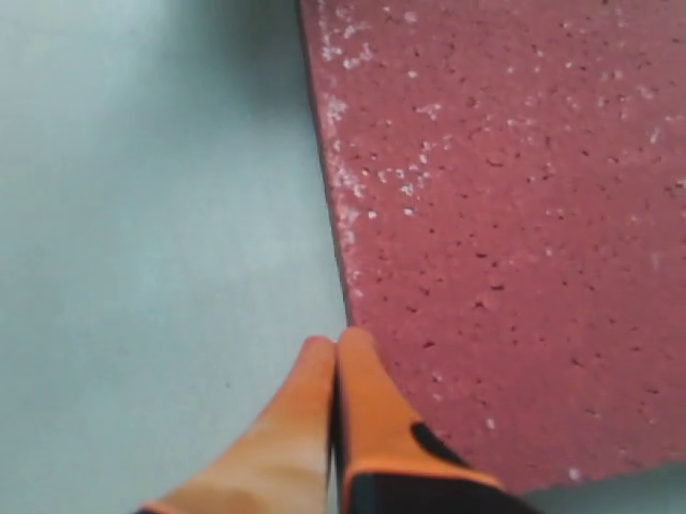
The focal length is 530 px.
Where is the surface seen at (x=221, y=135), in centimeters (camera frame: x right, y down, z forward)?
(-4.3, -3.6, 19.1)

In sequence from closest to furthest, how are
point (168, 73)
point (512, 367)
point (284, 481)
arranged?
point (284, 481)
point (512, 367)
point (168, 73)

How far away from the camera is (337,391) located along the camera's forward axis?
96 millimetres

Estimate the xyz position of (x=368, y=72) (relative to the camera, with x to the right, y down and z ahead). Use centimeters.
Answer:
(0.8, -5.2, 16.9)

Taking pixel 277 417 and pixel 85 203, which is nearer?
pixel 277 417

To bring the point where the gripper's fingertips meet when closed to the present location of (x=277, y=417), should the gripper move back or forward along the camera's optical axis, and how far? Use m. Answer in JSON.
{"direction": "back", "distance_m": 0.039}

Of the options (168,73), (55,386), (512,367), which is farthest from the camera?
(168,73)

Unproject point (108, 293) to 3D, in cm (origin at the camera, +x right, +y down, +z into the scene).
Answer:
(-7.8, 2.0, 17.8)

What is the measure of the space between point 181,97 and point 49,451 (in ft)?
0.41

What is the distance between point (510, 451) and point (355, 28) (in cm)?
13.5

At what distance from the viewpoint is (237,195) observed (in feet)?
0.61

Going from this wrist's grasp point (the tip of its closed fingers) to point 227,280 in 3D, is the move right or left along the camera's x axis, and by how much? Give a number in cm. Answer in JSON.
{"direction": "left", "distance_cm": 3.8}

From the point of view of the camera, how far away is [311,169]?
18.8cm

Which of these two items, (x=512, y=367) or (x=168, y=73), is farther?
(x=168, y=73)

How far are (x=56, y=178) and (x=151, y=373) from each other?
77 mm

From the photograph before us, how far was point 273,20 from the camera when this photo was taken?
0.20 meters

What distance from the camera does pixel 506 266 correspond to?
0.503ft

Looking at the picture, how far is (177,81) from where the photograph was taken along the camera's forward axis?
196mm

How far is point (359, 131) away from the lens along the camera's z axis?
16.5 cm

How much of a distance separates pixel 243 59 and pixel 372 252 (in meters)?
0.09

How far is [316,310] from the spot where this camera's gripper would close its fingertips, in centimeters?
5.7

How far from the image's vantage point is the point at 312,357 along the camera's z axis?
0.334 feet

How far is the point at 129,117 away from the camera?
0.19 m

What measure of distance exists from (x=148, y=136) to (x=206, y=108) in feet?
0.07

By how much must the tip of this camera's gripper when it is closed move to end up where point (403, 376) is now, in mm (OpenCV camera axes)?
(18, 8, 28)

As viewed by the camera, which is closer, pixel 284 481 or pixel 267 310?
pixel 284 481

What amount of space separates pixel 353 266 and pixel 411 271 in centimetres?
1.7
